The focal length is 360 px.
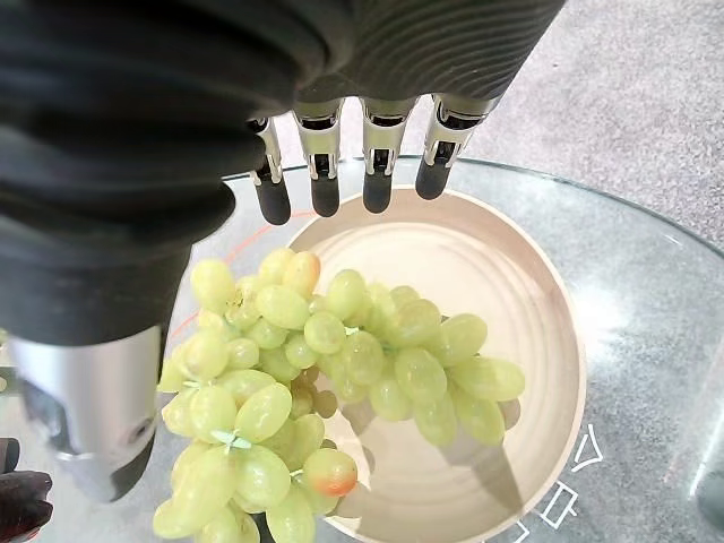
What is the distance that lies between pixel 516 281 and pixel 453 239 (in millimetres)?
46

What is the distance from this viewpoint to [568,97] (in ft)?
2.018

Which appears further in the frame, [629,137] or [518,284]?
[629,137]

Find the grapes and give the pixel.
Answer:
(329, 347)

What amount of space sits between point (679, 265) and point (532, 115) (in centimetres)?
55.5

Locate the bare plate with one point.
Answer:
(498, 284)

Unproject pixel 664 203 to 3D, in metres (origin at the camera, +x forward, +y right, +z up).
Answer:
(0.516, 0.462, 0.127)

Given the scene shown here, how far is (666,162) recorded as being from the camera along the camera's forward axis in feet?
1.736

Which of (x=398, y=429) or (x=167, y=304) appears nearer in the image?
(x=167, y=304)

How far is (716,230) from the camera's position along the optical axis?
48.2 cm

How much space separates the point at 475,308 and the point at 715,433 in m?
0.120

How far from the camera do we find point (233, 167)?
60mm

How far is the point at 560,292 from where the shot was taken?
18.0 centimetres

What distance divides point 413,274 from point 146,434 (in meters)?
0.185

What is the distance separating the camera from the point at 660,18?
585 mm

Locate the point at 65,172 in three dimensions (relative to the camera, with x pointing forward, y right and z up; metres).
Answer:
(0.040, -0.031, 0.013)

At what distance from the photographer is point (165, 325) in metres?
0.063

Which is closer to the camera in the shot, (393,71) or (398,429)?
(393,71)

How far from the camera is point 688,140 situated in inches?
20.66
